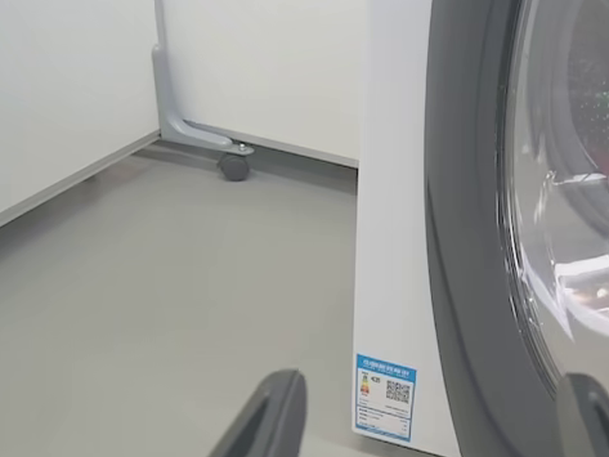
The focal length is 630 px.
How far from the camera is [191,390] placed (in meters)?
0.77

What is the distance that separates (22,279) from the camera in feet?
3.23

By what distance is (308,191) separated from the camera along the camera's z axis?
4.181 ft

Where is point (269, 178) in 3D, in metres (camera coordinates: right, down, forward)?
(-0.062, -0.094, 1.299)

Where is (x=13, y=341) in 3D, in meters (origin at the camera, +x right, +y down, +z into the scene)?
(-0.357, 0.145, 0.853)

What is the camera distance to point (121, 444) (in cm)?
69.4

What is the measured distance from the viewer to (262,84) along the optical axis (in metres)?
1.12

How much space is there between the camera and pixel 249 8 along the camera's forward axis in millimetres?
1066

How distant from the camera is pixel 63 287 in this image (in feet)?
3.16

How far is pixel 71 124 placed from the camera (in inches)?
40.93

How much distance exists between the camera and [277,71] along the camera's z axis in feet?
3.58
